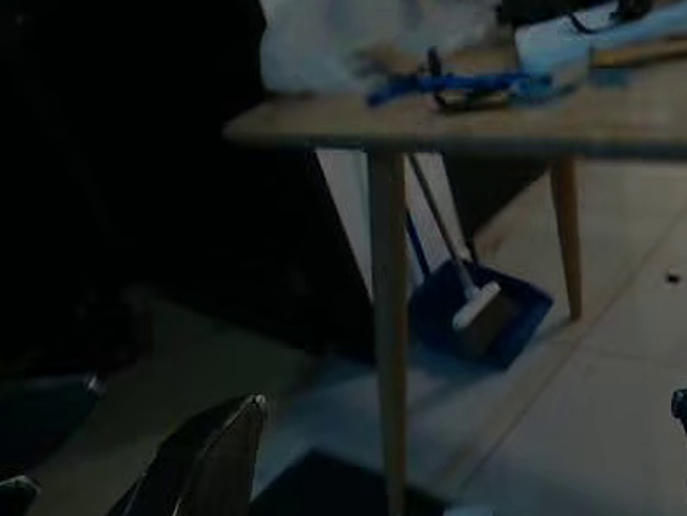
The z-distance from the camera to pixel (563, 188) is 1.26 m.
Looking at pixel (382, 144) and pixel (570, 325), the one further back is pixel (570, 325).
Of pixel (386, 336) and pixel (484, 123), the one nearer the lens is pixel (484, 123).
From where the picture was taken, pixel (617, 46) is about 0.67 m away.
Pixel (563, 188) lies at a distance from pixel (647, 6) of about 0.58 m.
